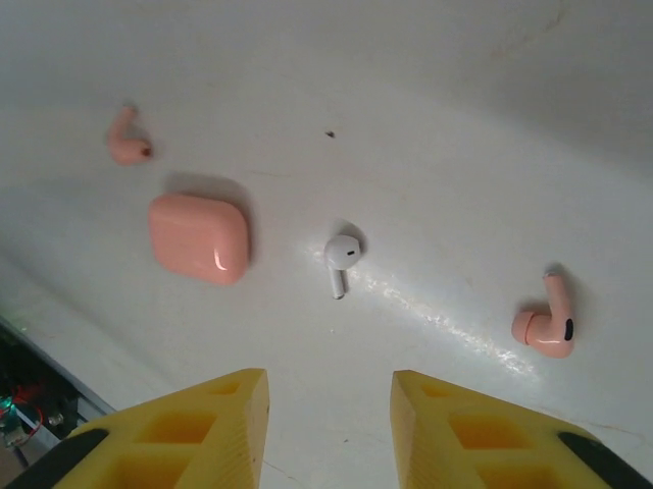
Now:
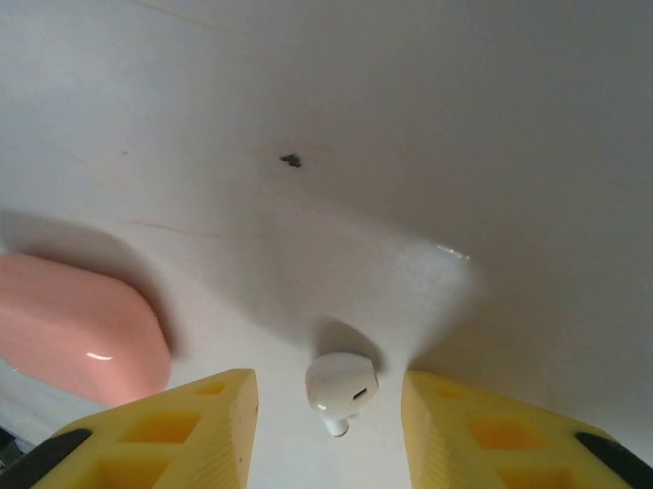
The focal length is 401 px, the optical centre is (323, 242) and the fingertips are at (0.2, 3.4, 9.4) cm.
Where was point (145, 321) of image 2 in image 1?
[241, 226]
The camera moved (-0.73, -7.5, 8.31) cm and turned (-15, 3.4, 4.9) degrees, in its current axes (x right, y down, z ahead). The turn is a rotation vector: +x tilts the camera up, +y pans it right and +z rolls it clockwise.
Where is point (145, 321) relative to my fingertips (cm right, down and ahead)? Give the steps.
Same point in image 1: (241, 226)
Lens distortion: small
Without the rotation = (241, 226) rotated by (15, -3.4, -4.9) degrees = (206, 125)
Parallax in y = 125 − 321 = -196 px
Pixels from centre = 125 − 242 = -117 px
Depth = (focal length × move down − pixels from centre × move ahead) / parallax = (401 × (-7.5) − (-117) × 8.31) / (-196) = (-3007.5 − (-972.27)) / (-196) = -2035.23 / (-196) = 10.4 cm
Right of the camera = (x − centre x) × depth / focal length = (145 − 323) × 10.4 / 401 = -4.6 cm
Down from the camera = (y − centre y) × depth / focal length = (321 − 242) × 10.4 / 401 = 2.0 cm
From the fingertips = (right, down, depth) − fingertips = (-4.6, 2.0, 10.4) − (0.2, 3.4, 9.4) = (-4.8, -1.4, 1.0) cm
If I closed now, would that point be between the fingertips? maybe
